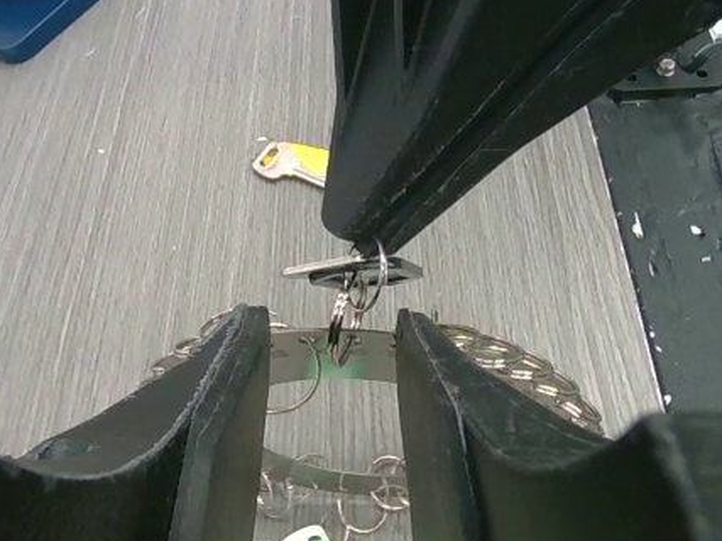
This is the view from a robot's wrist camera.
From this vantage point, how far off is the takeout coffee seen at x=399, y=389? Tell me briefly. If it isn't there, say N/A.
N/A

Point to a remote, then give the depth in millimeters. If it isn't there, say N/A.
N/A

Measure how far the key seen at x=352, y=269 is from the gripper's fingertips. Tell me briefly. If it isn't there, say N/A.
16 mm.

